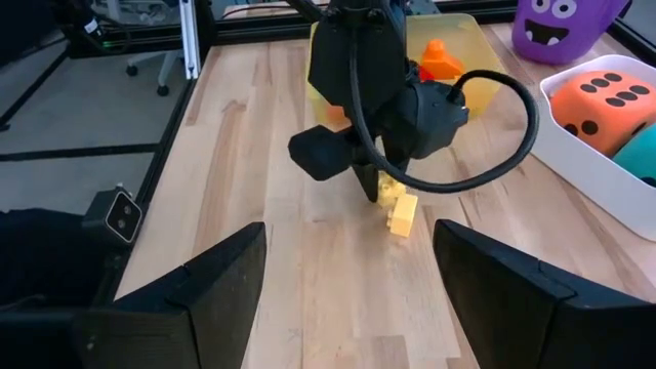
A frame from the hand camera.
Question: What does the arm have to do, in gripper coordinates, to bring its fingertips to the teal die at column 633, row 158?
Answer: The gripper should go 287 mm right, 35 mm down and 212 mm forward.

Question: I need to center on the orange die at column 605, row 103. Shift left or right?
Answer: Right, I think.

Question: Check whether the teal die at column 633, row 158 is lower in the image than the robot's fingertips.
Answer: No.

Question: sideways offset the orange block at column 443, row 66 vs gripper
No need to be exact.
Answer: Around 155 mm right.

